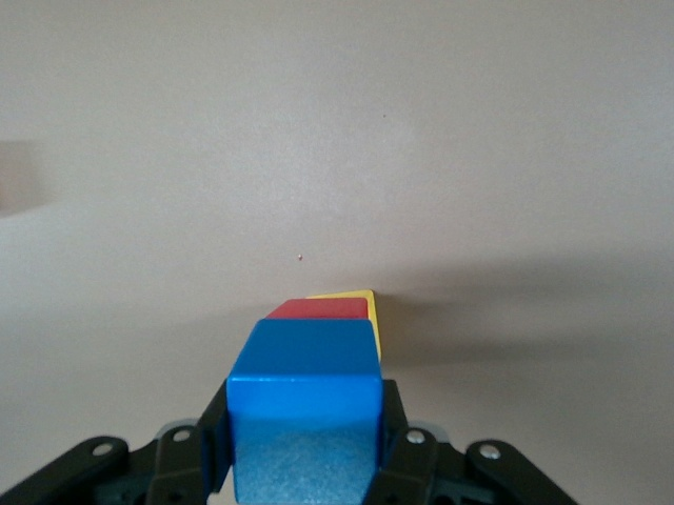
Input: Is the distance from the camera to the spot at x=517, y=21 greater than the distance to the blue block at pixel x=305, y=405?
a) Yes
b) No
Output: a)
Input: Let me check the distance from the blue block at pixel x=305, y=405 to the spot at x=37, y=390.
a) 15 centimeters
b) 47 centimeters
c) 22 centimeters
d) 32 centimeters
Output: d)
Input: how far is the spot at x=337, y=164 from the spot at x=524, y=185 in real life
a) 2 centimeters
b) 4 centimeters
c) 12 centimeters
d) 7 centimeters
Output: c)
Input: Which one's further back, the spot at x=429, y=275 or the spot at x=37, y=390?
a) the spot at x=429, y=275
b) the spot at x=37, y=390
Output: b)
